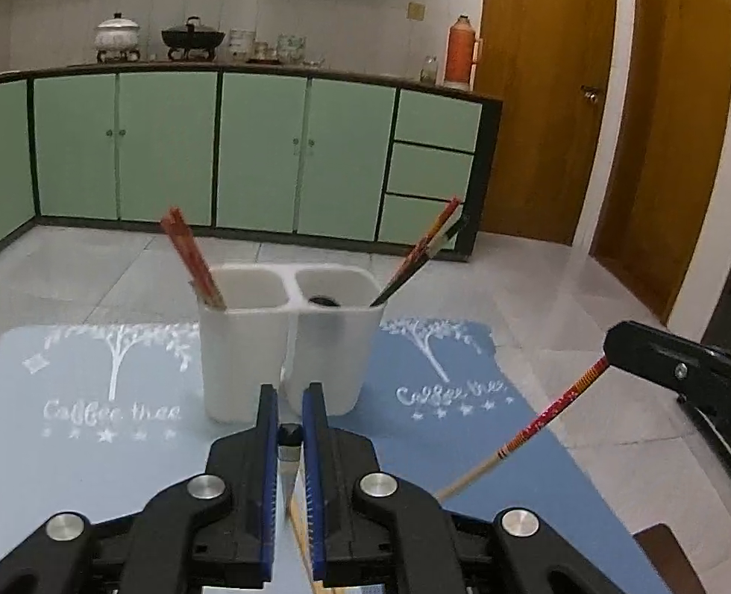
Distance from camera: which is greater, pixel column 4, row 69 or pixel column 626, row 204? Tell me briefly.
Answer: Pixel column 626, row 204, it's more distant.
Pixel column 613, row 239 is how far from the camera? Tell me briefly.
Answer: 2.66 m or so.
What depth would a depth sensor at the camera report for pixel column 492, row 303? Tell me briefly.
Answer: Close to 1.86 m.
depth from camera for pixel column 404, row 269
Tell me briefly.
Answer: Depth: 0.35 m.
How far is pixel column 568, row 218 from me, looking through this camera? Tell me briefly.
Answer: I'd say 2.73 m.
